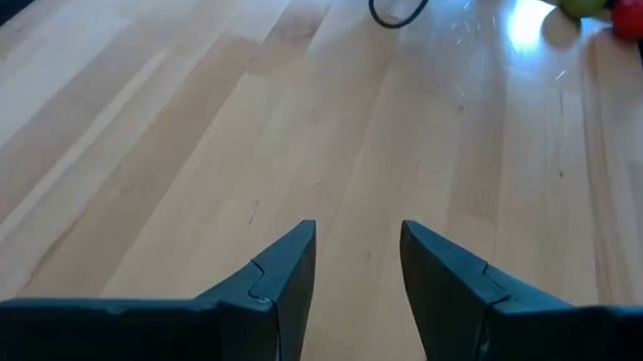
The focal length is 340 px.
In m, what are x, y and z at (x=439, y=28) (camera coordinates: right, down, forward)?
(0.154, -0.199, 0.437)

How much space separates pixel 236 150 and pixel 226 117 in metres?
0.040

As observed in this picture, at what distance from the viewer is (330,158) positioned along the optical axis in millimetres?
321

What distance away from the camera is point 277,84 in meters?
0.356

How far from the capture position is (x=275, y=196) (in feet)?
0.969

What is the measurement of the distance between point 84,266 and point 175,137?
0.416ft

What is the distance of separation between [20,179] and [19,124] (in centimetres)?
5.8

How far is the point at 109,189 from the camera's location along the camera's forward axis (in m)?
0.280

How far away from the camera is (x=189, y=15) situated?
1.281 feet

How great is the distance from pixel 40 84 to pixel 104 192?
140 millimetres

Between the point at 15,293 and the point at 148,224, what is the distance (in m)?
0.094

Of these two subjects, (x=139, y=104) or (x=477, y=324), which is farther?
(x=139, y=104)

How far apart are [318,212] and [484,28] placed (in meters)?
0.358

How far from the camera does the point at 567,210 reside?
32.7cm

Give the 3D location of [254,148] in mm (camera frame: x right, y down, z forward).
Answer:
(-62, -30, 316)

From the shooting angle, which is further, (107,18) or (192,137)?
(107,18)

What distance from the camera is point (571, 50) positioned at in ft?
1.488

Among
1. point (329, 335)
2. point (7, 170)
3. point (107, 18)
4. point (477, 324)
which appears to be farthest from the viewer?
point (107, 18)

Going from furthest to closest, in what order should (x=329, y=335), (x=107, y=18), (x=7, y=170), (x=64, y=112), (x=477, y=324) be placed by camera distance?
(x=107, y=18) > (x=64, y=112) > (x=7, y=170) > (x=329, y=335) > (x=477, y=324)

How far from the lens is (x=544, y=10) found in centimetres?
49.1

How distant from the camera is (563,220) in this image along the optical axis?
0.321 meters

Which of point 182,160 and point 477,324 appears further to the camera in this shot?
point 182,160

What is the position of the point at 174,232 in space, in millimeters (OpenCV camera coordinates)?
(-117, 42, 270)
